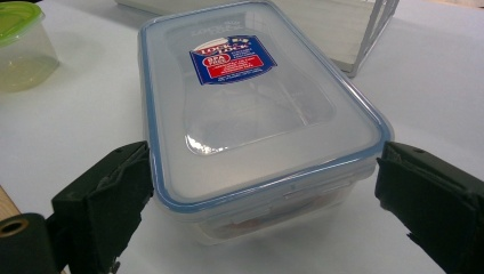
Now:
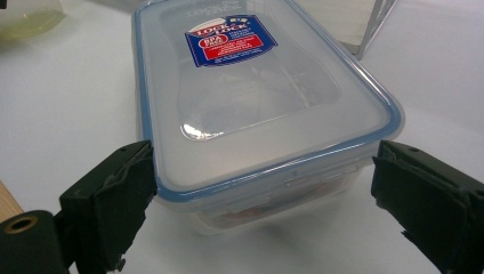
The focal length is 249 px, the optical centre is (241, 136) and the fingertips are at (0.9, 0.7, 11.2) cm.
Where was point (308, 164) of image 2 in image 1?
[305, 178]
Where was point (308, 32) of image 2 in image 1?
[305, 53]
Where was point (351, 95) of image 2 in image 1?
[344, 114]
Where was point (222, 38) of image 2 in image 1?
[224, 57]
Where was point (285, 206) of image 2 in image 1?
[283, 217]
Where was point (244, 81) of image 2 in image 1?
[246, 99]
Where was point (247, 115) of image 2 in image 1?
[248, 131]
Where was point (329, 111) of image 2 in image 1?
[324, 128]
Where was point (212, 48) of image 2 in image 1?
[216, 67]
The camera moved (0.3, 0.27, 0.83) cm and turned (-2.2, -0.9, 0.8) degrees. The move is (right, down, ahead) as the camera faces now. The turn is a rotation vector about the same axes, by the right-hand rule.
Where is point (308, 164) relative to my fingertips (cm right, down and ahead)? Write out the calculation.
Match in image 1: (305, 178)
Lens distortion: small
Without the rotation = (305, 178) rotated by (2.2, 0.9, -0.8) degrees = (309, 167)
Parallax in y = 167 - 164 = 3 px, too small to triangulate
Depth ≈ 10.5 cm
Right of the camera = (x - centre x) × depth / focal length = (308 - 241) × 10.5 / 249 = 2.8 cm
Down from the camera = (y - centre y) × depth / focal length = (164 - 136) × 10.5 / 249 = 1.2 cm
From the fingertips = (right, down, depth) - fingertips = (2.8, 1.2, 10.5) - (0.9, 0.7, 11.2) = (1.9, 0.5, -0.7) cm
If I closed now, would that point be between the fingertips? yes
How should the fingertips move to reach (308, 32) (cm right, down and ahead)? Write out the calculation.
Match in image 1: (305, 53)
Lens distortion: small
Without the rotation = (305, 53) rotated by (2.2, 0.9, -0.8) degrees = (309, 41)
Parallax in y = 41 - 32 = 9 px, too small to triangulate
Depth ≈ 15.4 cm
Right of the camera = (x - centre x) × depth / focal length = (308 - 241) × 15.4 / 249 = 4.1 cm
Down from the camera = (y - centre y) × depth / focal length = (32 - 136) × 15.4 / 249 = -6.4 cm
From the fingertips = (right, down, depth) - fingertips = (4.1, -6.4, 15.4) - (0.9, 0.7, 11.2) = (3.2, -7.1, 4.2) cm
If I closed now, would that point be between the fingertips? no
